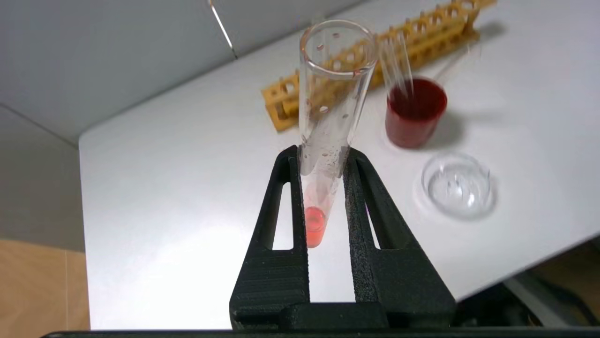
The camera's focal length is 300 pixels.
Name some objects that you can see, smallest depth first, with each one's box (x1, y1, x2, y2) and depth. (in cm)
- red plastic cup: [385, 78, 447, 148]; 41.6 cm
- clear glass petri dish: [421, 152, 490, 217]; 45.9 cm
- wooden test tube rack: [262, 0, 496, 131]; 49.9 cm

